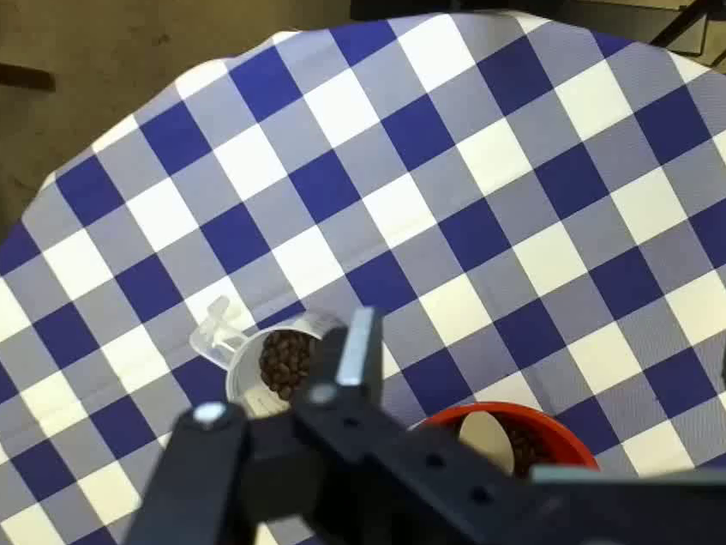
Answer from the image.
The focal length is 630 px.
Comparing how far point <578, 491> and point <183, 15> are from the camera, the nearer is point <578, 491>.
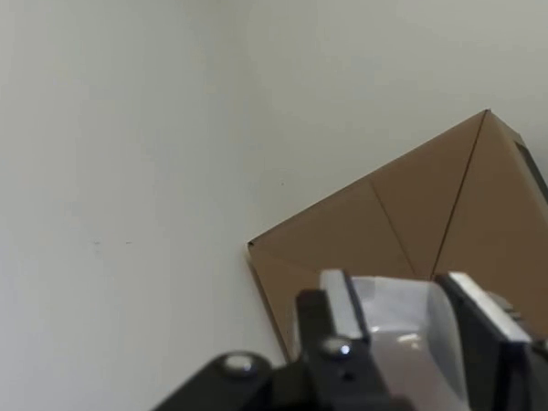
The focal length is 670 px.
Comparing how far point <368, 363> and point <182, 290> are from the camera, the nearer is point <368, 363>.
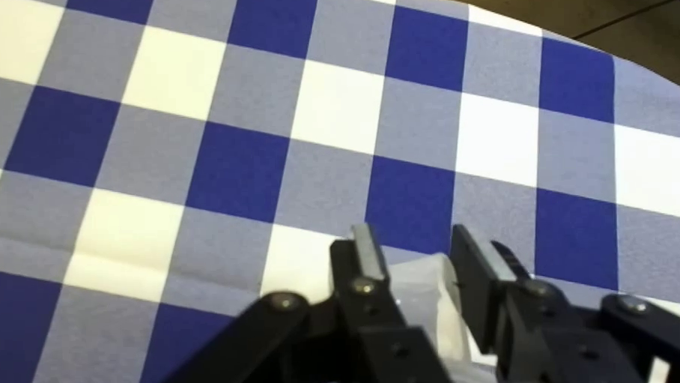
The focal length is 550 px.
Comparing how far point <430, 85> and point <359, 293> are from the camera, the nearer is point <359, 293>.
